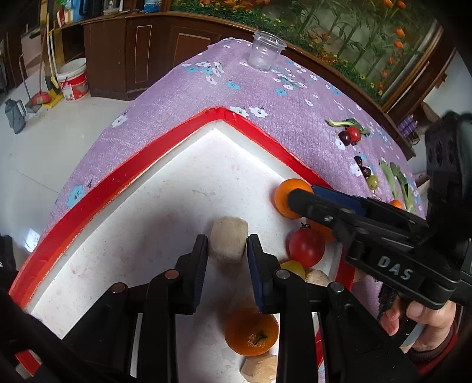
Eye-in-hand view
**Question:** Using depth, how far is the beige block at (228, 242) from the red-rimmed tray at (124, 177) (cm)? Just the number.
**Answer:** 8.3

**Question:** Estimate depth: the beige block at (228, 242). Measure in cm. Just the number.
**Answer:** 10.8

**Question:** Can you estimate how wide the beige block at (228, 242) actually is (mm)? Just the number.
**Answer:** 24

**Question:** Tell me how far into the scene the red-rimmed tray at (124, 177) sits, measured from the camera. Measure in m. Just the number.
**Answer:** 0.111

